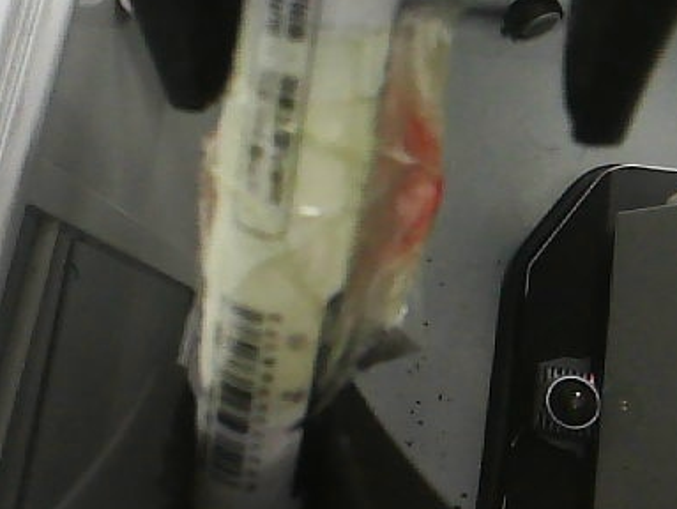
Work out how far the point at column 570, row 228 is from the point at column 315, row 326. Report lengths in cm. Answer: ~88.0 centimetres
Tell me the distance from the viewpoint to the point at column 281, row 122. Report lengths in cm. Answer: ~8.0 centimetres
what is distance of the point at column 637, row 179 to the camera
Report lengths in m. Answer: ~0.926 metres
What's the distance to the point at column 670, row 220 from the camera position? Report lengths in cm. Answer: ~73.9 centimetres
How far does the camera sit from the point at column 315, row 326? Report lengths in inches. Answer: ~3.6 inches
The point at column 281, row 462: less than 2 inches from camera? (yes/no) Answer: no
